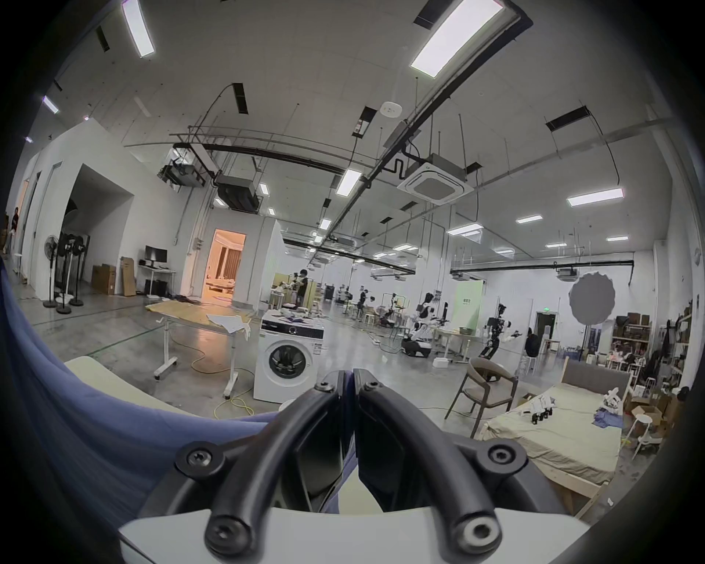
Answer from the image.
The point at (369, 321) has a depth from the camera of 27.2 feet.
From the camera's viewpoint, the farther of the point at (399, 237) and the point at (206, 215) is the point at (399, 237).
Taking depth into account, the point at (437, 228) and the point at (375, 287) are 11.2 feet apart.
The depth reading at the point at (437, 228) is 23.8 feet.
